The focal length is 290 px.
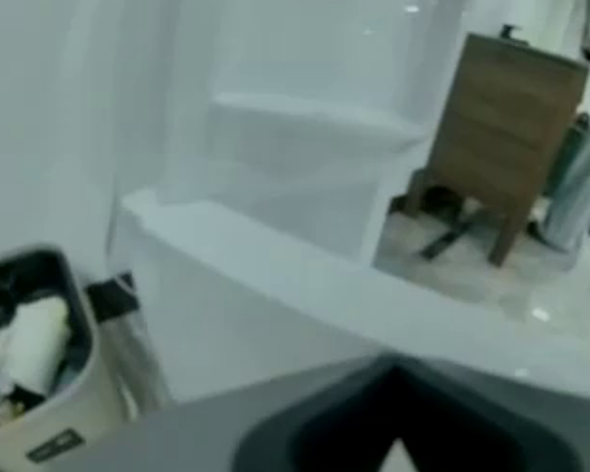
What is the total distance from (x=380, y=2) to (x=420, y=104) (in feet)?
0.399

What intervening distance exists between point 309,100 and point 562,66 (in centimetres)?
88.5

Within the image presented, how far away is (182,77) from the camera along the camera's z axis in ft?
0.487

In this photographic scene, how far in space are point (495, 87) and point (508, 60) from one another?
0.100 m

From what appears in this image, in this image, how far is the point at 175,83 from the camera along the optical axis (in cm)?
14.8

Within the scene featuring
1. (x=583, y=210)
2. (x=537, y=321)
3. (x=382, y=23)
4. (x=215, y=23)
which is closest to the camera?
(x=215, y=23)

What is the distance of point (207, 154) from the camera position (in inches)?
6.97

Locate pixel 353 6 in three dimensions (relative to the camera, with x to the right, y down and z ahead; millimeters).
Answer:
(35, -186, 194)

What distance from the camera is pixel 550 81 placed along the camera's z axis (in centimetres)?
55.7

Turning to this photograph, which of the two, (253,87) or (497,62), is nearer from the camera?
(253,87)

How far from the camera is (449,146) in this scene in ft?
2.906

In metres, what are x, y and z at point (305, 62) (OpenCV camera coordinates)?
(0.001, -0.130, 0.201)

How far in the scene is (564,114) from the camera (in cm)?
55.4

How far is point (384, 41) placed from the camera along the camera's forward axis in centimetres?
22.6

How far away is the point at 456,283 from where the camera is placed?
0.765 metres

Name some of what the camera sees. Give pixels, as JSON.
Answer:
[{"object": "smaller bin", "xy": [10, 369]}]

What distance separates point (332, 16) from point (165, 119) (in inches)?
5.72
